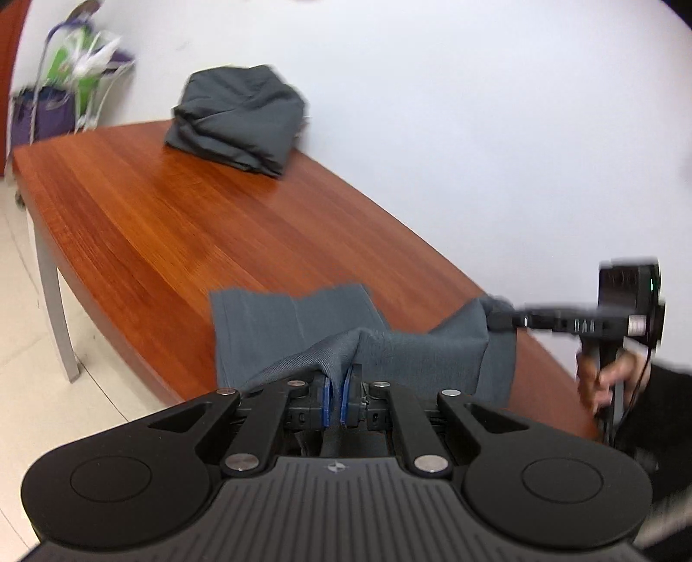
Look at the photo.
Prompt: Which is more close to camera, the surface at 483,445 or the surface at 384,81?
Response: surface at 483,445

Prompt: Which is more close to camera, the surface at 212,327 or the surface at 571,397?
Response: surface at 212,327

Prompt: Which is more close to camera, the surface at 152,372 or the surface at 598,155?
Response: surface at 152,372

